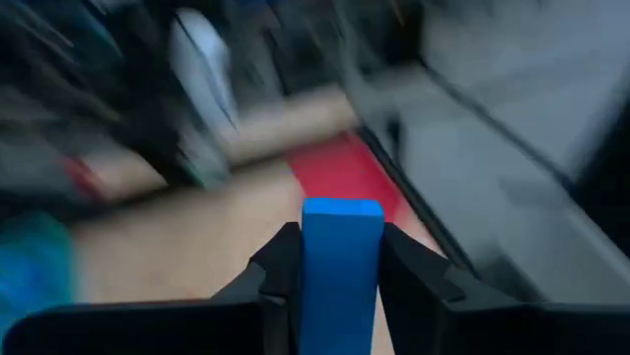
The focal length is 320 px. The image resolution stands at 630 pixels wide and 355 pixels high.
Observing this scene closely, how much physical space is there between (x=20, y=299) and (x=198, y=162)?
0.32m

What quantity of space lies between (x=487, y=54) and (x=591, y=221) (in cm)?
161.7

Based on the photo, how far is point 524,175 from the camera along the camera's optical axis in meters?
1.59

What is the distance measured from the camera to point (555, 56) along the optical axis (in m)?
2.33

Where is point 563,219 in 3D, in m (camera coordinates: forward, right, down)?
(1.388, 1.083, 0.183)

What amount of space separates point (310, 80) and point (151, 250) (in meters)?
2.07

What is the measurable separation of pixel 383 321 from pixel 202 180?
1.292 feet

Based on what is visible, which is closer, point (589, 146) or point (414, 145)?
point (589, 146)

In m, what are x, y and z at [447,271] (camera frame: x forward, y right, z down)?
(0.071, 0.029, 0.021)

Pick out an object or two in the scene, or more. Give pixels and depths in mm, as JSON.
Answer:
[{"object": "blue block", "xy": [341, 260], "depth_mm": 94}]

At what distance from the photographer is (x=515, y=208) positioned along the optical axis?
1.46 meters

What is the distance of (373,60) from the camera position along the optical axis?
239.3 cm

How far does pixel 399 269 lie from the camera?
8.0 centimetres

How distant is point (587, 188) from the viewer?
4.393 ft

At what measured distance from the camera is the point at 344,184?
528 millimetres

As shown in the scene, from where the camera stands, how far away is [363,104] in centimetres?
222.5

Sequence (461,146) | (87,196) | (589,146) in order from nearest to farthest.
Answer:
(87,196), (589,146), (461,146)

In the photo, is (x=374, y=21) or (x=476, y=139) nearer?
(x=476, y=139)
